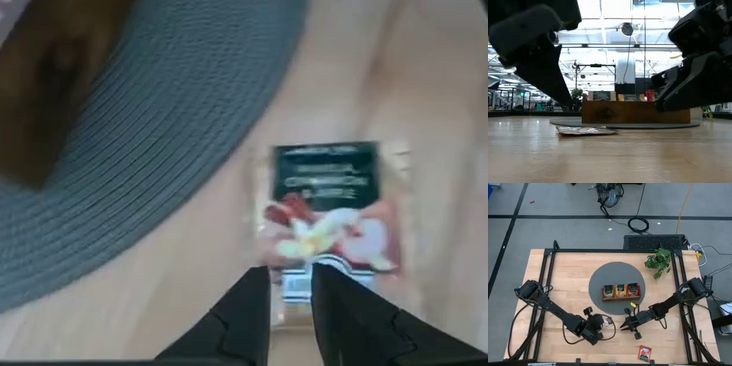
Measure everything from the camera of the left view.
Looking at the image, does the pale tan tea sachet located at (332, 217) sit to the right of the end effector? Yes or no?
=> Yes
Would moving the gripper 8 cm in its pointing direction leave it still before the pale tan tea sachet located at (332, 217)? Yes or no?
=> No
